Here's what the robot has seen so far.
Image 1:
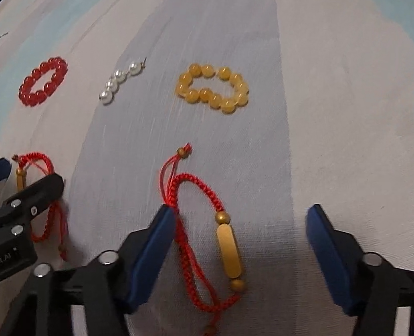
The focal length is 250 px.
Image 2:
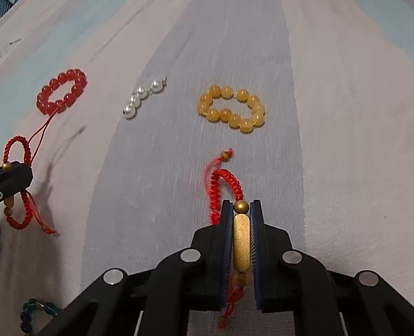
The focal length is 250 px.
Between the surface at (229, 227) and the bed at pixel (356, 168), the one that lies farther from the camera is the bed at pixel (356, 168).
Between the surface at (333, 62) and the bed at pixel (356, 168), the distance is 125 millimetres.
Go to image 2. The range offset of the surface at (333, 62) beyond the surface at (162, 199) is 45 millimetres.
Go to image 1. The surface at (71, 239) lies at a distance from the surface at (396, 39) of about 341 millimetres.
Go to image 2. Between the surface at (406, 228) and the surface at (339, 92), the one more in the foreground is the surface at (406, 228).
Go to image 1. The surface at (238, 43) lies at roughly 196 millimetres from the camera.
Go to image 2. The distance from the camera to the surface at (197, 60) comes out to 235 millimetres.
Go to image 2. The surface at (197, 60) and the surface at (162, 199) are 150 millimetres apart.
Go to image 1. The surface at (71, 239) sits 144 millimetres from the camera.
